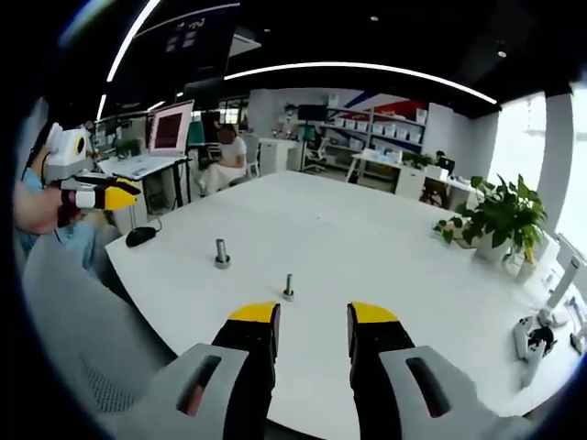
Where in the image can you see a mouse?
(139, 235)

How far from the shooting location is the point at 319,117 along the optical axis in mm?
3939

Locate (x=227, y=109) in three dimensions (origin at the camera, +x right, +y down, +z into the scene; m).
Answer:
(-2.853, -3.869, 5.688)

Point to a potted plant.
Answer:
(498, 217)

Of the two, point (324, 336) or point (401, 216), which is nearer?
point (324, 336)

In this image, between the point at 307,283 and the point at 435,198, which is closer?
the point at 307,283

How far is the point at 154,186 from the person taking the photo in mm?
1834

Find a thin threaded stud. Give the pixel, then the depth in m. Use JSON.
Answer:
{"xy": [288, 288], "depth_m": 0.339}

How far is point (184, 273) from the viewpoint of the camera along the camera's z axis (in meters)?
0.361

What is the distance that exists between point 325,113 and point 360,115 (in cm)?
179.0

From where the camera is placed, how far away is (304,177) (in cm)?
122.5

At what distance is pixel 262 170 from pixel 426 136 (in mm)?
4434

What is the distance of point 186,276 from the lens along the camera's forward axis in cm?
35.5

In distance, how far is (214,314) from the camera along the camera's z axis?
28.6cm

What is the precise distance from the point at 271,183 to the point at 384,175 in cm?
442.9

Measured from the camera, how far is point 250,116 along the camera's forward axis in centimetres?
586.2

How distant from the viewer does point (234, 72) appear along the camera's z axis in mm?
4194

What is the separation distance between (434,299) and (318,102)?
249.70 inches

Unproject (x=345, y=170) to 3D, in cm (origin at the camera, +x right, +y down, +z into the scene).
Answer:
(106.7, -135.9, 527.6)

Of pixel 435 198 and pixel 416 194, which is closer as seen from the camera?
pixel 416 194

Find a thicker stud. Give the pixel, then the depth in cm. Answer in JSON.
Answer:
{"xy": [221, 252], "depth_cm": 38.8}
